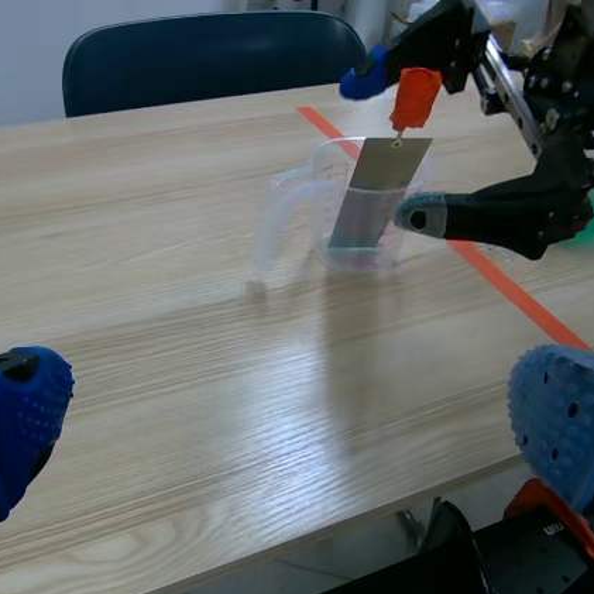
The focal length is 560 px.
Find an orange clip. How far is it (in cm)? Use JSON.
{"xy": [414, 96], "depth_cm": 31.2}
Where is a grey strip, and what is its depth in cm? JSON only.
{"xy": [373, 191], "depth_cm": 39.6}
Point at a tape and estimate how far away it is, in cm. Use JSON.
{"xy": [497, 282], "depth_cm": 46.3}
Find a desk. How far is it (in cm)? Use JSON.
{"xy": [144, 326], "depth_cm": 41.7}
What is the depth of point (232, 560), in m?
0.291
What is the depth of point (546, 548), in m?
0.531
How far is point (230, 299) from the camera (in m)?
0.440
